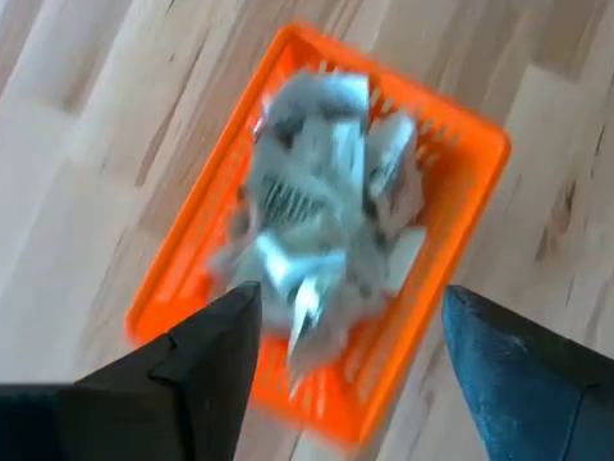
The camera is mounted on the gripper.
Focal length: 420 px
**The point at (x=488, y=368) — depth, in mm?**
82 millimetres

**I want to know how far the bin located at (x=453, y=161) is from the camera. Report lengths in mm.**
208 millimetres

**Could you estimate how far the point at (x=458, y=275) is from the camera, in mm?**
232 millimetres

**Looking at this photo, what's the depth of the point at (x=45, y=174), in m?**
0.230 metres

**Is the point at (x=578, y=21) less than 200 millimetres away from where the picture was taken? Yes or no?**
No

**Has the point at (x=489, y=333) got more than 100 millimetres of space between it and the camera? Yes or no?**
No

